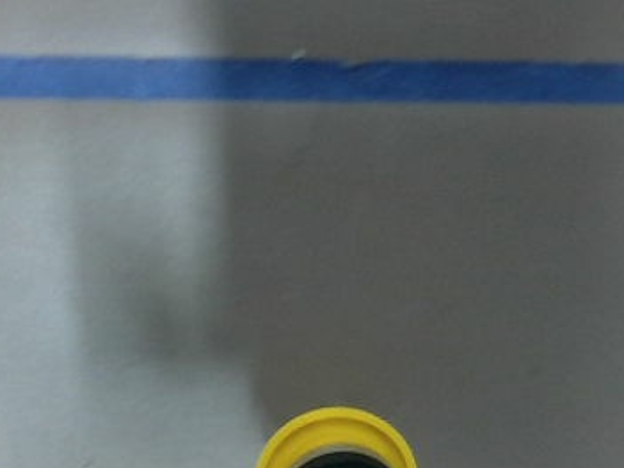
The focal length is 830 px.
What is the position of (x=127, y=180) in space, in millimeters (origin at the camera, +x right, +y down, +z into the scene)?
(-46, -13, 207)

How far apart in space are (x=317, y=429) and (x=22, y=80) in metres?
0.109

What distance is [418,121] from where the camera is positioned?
209 mm

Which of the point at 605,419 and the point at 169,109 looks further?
the point at 605,419

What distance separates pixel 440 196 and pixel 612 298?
54 mm

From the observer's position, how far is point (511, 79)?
0.208 metres

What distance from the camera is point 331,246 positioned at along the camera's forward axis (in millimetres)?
213

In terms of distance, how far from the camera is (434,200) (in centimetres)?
21.2

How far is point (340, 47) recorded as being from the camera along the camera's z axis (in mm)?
204

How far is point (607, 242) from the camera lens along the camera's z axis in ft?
0.709

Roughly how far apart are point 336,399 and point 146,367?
0.051 metres

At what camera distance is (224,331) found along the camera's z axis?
0.216m

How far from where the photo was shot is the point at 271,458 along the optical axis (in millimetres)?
188

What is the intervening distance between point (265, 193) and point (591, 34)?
0.088 meters

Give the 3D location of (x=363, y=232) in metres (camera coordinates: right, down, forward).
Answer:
(0.013, 0.000, 0.213)

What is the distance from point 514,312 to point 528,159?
0.040 metres

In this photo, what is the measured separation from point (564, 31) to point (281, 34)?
0.225ft

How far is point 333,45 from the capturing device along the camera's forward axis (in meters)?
0.204

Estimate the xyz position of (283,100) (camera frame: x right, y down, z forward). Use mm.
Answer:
(-7, -32, 206)
